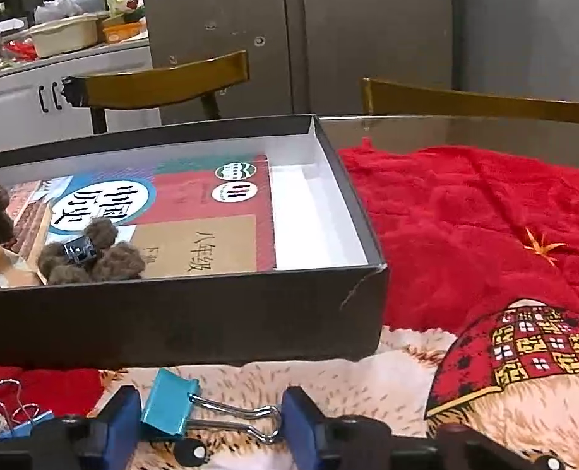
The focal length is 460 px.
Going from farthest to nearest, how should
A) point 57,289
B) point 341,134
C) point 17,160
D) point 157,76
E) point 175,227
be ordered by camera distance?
point 157,76, point 341,134, point 17,160, point 175,227, point 57,289

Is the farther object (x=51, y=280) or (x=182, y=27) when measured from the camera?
(x=182, y=27)

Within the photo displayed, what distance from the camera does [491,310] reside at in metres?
0.200

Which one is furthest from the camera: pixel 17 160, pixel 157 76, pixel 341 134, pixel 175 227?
pixel 157 76

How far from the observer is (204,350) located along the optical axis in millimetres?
177

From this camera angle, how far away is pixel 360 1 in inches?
49.17

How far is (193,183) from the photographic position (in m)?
0.327

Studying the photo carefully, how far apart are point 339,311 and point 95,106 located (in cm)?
105.5

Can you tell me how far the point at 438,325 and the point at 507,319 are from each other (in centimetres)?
3.4

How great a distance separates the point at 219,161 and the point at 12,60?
5.833 ft

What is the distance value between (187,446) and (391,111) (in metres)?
0.562

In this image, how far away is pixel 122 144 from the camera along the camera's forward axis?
1.150ft

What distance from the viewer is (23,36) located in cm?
166.5

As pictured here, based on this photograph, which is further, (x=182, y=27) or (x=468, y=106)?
(x=182, y=27)

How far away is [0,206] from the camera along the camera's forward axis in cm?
25.1

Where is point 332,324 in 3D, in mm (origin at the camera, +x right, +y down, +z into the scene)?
(17, 33, 175)

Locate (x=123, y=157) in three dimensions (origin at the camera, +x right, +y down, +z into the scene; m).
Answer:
(-0.129, -0.063, 0.353)

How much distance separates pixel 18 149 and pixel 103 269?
0.769 feet

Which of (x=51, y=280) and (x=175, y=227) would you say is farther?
(x=175, y=227)

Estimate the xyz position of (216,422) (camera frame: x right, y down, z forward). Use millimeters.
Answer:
(-25, 66, 155)

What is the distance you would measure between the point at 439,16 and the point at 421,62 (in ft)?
0.530

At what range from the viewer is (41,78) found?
154.6 cm

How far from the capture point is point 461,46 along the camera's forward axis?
1.395 meters
